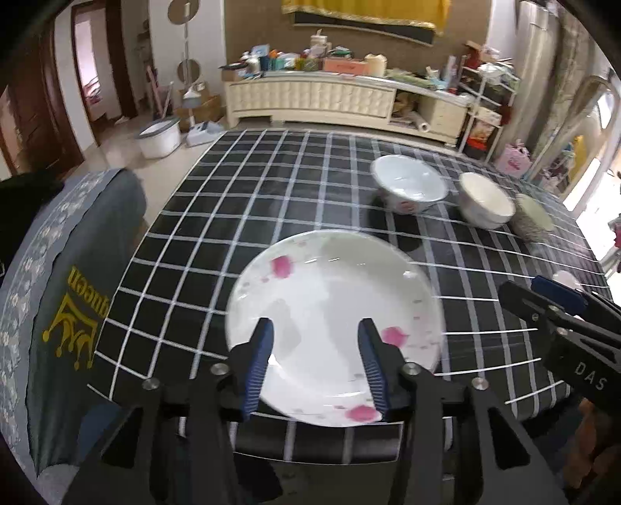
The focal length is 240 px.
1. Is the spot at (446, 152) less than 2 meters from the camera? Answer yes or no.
Yes
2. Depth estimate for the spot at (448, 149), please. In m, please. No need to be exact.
1.5
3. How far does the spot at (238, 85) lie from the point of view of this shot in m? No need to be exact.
1.2
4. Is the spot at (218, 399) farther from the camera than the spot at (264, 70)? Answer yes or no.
No
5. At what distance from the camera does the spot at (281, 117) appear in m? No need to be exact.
1.4
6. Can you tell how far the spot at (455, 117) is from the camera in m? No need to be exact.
1.3
